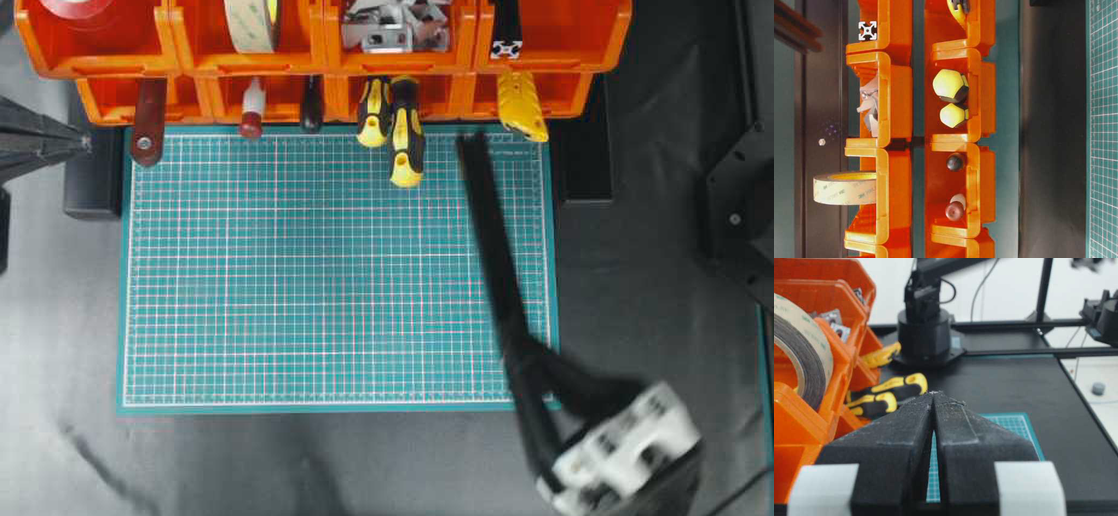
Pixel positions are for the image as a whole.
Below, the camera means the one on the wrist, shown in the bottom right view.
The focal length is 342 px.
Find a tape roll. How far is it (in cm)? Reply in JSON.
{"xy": [801, 349], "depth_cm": 23.1}
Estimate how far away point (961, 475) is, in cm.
7.0
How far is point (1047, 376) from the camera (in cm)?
71.1
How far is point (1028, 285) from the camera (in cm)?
159.4
